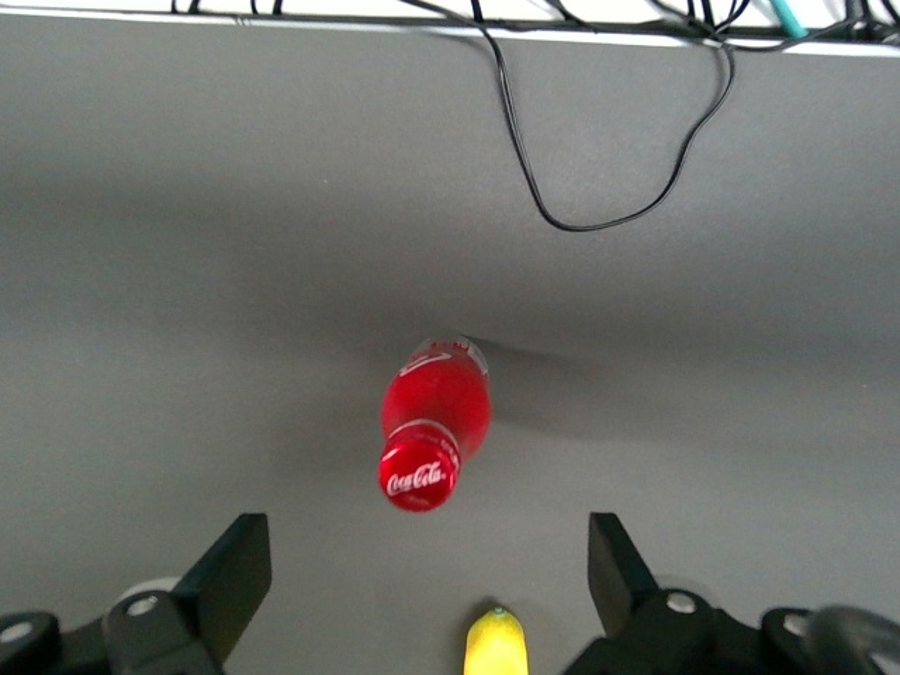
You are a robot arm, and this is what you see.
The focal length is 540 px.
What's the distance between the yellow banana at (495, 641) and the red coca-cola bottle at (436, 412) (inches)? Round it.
Approximately 8 inches.

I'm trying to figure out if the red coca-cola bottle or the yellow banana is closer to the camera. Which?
The red coca-cola bottle.

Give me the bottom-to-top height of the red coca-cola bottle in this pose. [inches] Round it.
Approximately 7 inches.

